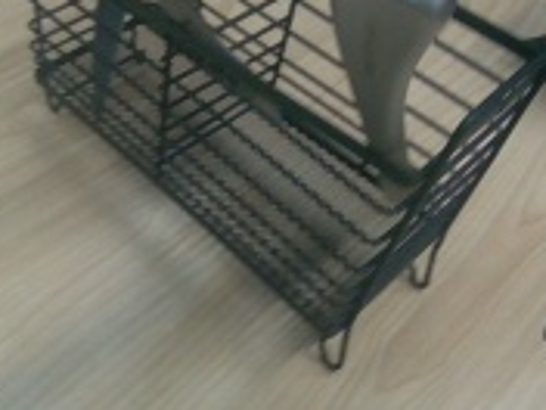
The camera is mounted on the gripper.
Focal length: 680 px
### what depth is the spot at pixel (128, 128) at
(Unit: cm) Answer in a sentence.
The depth of the spot at pixel (128, 128) is 35.8 centimeters.

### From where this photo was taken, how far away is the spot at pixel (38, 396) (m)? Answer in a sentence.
The spot at pixel (38, 396) sits 0.264 meters from the camera.

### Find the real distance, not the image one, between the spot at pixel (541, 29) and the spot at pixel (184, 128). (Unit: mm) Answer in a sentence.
The spot at pixel (541, 29) and the spot at pixel (184, 128) are 258 millimeters apart.

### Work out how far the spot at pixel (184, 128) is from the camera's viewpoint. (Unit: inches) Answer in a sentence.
The z-distance from the camera to the spot at pixel (184, 128) is 14.4 inches.

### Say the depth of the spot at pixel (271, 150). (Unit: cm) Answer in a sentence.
Relative to the camera, the spot at pixel (271, 150) sits at a depth of 36.5 centimeters.

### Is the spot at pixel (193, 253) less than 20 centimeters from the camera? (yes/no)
no

